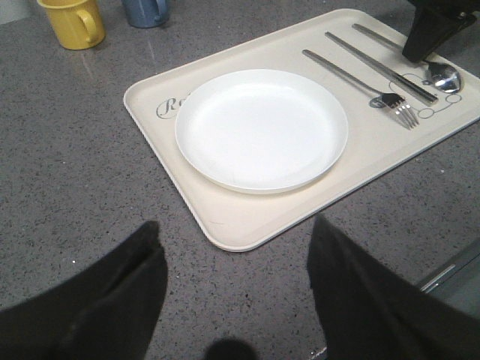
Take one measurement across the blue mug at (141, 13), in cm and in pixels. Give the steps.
True size ≈ 6.5 cm
Opposite edges: (126, 13), (169, 13)
Apparent size = 169 - 126 = 43 px
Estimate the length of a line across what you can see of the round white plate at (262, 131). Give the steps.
True size ≈ 18.0 cm
Opposite edges: (175, 131), (347, 131)
Apparent size = 347 - 175 = 172 px
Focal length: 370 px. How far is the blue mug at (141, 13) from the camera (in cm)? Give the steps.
Depth = focal length × true size / apparent size = 370 × 6.5 / 43 = 55.9 cm
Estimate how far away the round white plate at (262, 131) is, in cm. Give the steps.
Depth = focal length × true size / apparent size = 370 × 18.0 / 172 = 38.7 cm
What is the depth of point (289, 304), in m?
0.285
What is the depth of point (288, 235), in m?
0.323
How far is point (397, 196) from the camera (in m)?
0.345
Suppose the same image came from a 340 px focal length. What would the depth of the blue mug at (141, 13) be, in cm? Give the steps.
Depth = focal length × true size / apparent size = 340 × 6.5 / 43 = 51.4 cm
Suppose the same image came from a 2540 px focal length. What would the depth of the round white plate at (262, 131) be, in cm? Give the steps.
Depth = focal length × true size / apparent size = 2540 × 18.0 / 172 = 265.8 cm
